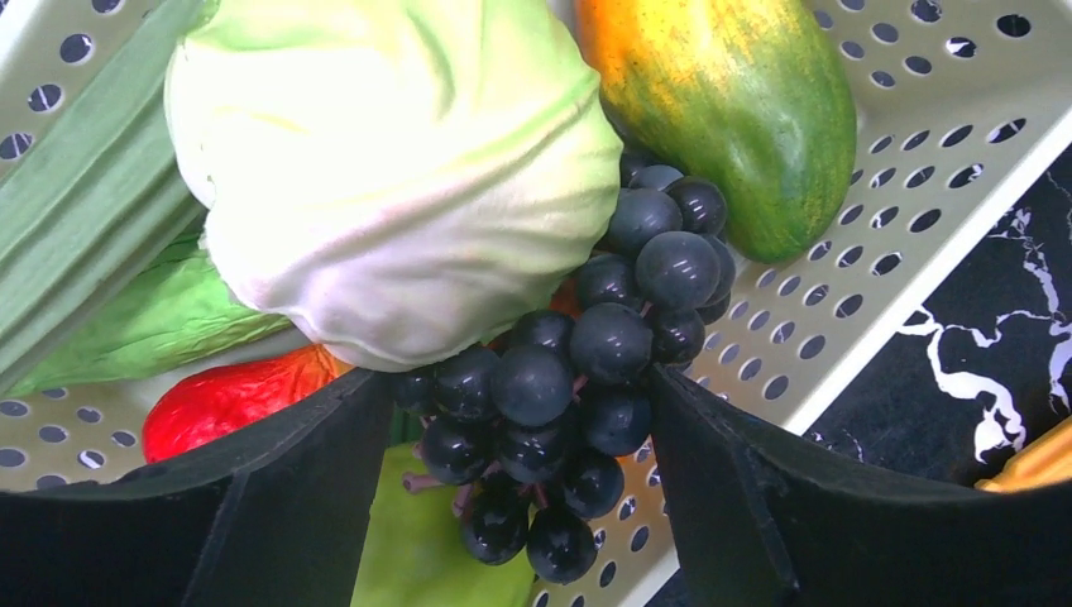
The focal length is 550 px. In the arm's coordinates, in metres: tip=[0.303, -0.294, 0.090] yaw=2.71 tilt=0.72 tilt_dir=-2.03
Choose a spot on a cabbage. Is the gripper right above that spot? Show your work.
Cabbage: at (392, 165)
Where the gripper would land: (517, 373)
Error right in the image ≈ -0.022 m
Error up in the image ≈ 0.050 m
Image right, in the arm's axes = (cos(yaw), sin(yaw)) = (cos(2.71), sin(2.71)) = (-0.908, 0.418)
Image up, in the arm's axes = (-sin(yaw), cos(yaw)) = (-0.418, -0.908)
Move = error right × image right + error up × image up = -0.022 × (-0.908, 0.418) + 0.050 × (-0.418, -0.908) = (-0.001, -0.055) m
New position = tip + move = (0.303, -0.294) + (-0.001, -0.055) = (0.302, -0.349) m
Length of the move = √((-0.001)² + (-0.055)²) = 0.055 m
Lined up (within 0.02 m)? 0.055 ≥ 0.02, so no
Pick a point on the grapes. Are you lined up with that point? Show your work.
Grapes: at (569, 367)
Where the gripper would land: (517, 373)
Error right in the image ≈ 0.011 m
Error up in the image ≈ 0.009 m
Image right, in the arm's axes = (cos(yaw), sin(yaw)) = (cos(2.71), sin(2.71)) = (-0.908, 0.418)
Image up, in the arm's axes = (-sin(yaw), cos(yaw)) = (-0.418, -0.908)
Move = error right × image right + error up × image up = 0.011 × (-0.908, 0.418) + 0.009 × (-0.418, -0.908) = (-0.014, -0.004) m
New position = tip + move = (0.303, -0.294) + (-0.014, -0.004) = (0.289, -0.298) m
Length of the move = √((-0.014)² + (-0.004)²) = 0.015 m
Lined up (within 0.02 m)? 0.015 < 0.02, so yes
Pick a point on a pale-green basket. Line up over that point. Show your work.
Pale-green basket: at (885, 253)
Where the gripper would land: (517, 373)
Error right in the image ≈ 0.101 m
Error up in the image ≈ 0.033 m
Image right, in the arm's axes = (cos(yaw), sin(yaw)) = (cos(2.71), sin(2.71)) = (-0.908, 0.418)
Image up, in the arm's axes = (-sin(yaw), cos(yaw)) = (-0.418, -0.908)
Move = error right × image right + error up × image up = 0.101 × (-0.908, 0.418) + 0.033 × (-0.418, -0.908) = (-0.106, 0.012) m
New position = tip + move = (0.303, -0.294) + (-0.106, 0.012) = (0.197, -0.282) m
Length of the move = √((-0.106)² + 0.012²) = 0.107 m
Already lined up (within 0.02 m)? 0.107 ≥ 0.02, so no
